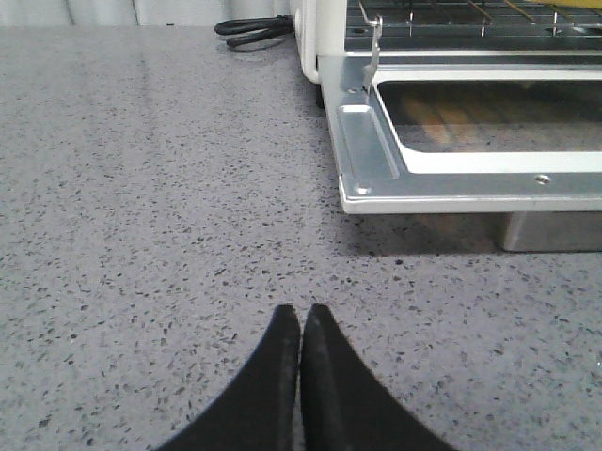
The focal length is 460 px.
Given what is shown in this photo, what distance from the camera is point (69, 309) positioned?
183 millimetres

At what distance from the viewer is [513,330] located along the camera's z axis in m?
0.172

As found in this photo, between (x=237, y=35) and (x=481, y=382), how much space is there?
1.429 feet

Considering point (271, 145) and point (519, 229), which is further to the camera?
point (271, 145)

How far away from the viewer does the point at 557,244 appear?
0.205 m

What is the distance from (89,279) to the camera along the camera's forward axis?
0.645ft

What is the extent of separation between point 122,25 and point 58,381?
49.6cm

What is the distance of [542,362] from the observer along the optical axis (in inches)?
6.33

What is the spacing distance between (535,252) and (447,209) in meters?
0.055

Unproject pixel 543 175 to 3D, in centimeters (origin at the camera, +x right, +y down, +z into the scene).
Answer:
(10.3, -1.3, 19.9)

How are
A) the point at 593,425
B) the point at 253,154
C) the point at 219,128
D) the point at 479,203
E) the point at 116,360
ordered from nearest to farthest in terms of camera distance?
the point at 593,425 → the point at 116,360 → the point at 479,203 → the point at 253,154 → the point at 219,128

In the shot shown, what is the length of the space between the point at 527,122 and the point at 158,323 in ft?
0.894

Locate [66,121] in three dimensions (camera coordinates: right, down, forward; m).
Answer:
(-0.165, -0.060, 0.328)

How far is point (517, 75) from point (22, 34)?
1.691 feet

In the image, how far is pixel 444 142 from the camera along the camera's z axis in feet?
0.974

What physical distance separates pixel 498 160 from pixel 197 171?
0.161 meters

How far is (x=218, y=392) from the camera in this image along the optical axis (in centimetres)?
15.3

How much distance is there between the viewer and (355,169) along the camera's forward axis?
0.200 m

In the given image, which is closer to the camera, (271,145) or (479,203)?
(479,203)

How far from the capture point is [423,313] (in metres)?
0.179

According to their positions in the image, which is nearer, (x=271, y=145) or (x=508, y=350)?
(x=508, y=350)

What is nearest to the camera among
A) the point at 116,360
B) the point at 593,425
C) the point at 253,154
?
the point at 593,425

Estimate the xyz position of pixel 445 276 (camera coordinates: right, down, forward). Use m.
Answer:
(0.060, 0.029, 0.196)
